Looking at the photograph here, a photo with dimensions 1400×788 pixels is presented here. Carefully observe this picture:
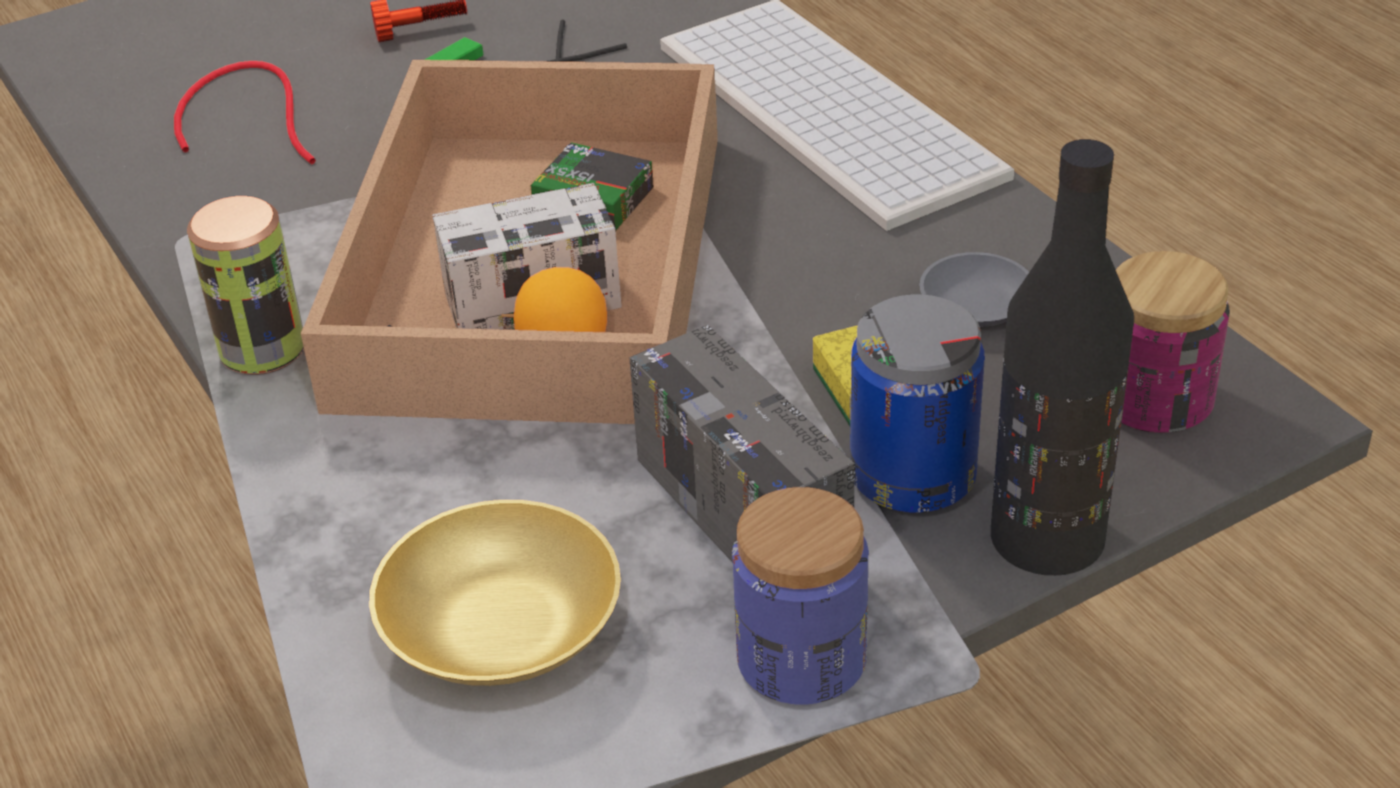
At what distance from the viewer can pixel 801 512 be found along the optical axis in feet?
3.755

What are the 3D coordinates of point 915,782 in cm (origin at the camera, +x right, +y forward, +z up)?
(25.3, 226.6, -45.6)

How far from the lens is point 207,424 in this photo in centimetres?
282.0

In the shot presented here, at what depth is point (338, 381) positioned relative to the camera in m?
1.391

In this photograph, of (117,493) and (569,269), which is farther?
(117,493)

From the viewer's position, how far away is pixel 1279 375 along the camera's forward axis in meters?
1.405

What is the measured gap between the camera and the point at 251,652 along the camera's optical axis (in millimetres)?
2469

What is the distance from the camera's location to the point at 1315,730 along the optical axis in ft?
7.551

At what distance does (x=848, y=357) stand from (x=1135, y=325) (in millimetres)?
206

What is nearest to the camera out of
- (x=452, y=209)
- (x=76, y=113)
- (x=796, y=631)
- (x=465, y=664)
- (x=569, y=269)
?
(x=796, y=631)

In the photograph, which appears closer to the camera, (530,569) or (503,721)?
(503,721)

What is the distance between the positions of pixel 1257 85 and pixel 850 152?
79.57 inches

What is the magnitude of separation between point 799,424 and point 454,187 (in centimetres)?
51.5

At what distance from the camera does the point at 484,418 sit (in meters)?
1.400

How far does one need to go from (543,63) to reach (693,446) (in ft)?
1.677

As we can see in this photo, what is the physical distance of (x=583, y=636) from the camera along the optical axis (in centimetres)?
121.1

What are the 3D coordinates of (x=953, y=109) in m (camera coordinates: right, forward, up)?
(0.446, 3.400, 0.501)
